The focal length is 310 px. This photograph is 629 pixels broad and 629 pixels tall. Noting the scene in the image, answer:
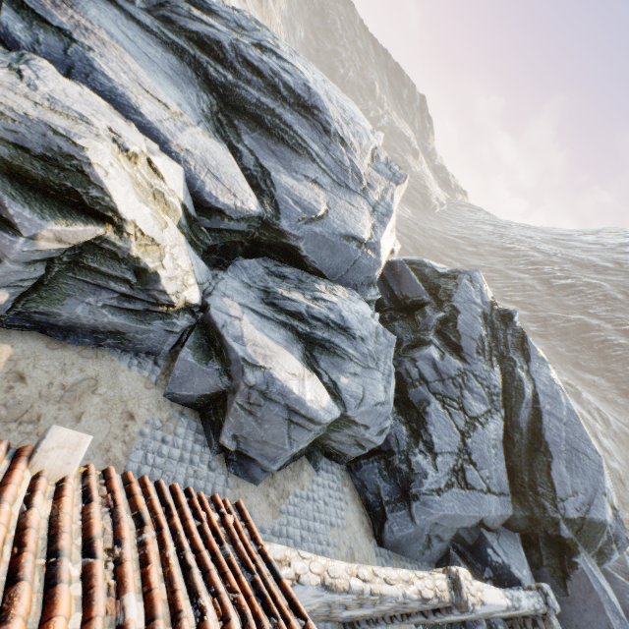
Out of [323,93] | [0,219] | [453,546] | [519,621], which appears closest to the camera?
[0,219]

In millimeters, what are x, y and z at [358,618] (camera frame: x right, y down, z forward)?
(1002, 6967, 7203)

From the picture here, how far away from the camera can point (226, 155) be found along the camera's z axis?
9.88 m

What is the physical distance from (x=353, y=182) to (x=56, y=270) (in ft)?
36.2

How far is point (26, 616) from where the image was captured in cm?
164

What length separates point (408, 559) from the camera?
10.8 meters

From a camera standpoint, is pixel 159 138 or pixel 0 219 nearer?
pixel 0 219

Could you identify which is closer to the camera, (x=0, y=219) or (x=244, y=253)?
(x=0, y=219)

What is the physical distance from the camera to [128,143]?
235 inches

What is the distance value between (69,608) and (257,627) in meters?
1.34

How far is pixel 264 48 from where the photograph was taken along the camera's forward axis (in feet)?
43.6

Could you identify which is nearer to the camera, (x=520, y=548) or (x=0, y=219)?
(x=0, y=219)

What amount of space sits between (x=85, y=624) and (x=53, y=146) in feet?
19.7

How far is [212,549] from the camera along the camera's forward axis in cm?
292

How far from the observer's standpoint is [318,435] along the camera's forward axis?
909 centimetres

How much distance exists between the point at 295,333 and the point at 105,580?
7.38m

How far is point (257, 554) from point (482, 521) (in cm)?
1093

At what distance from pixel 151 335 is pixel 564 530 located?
15394 mm

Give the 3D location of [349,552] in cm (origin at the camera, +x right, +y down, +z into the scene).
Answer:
(100, 683, 902)

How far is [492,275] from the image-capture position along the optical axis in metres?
76.9

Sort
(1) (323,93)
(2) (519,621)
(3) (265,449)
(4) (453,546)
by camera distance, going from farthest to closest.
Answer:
(1) (323,93) → (4) (453,546) → (2) (519,621) → (3) (265,449)

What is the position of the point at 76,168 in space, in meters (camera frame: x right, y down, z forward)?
(-3.87, -2.37, 5.11)

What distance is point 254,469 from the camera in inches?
310
